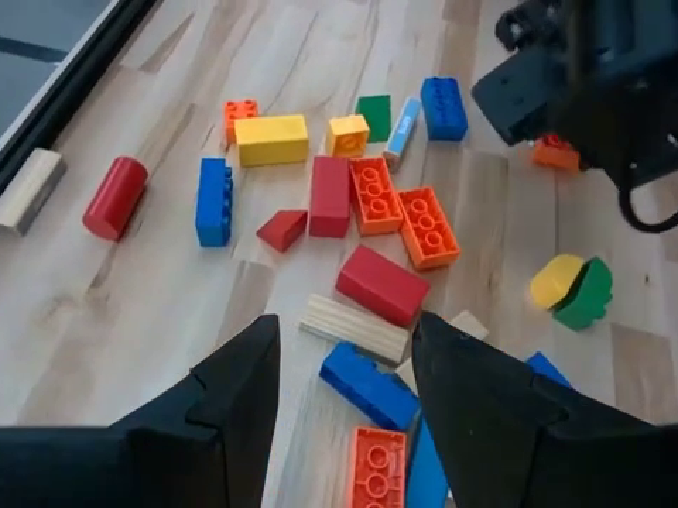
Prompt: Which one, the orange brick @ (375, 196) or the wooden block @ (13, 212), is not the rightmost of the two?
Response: The wooden block

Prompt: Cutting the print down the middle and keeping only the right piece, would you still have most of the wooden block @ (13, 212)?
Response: No

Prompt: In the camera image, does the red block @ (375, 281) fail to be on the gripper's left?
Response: Yes

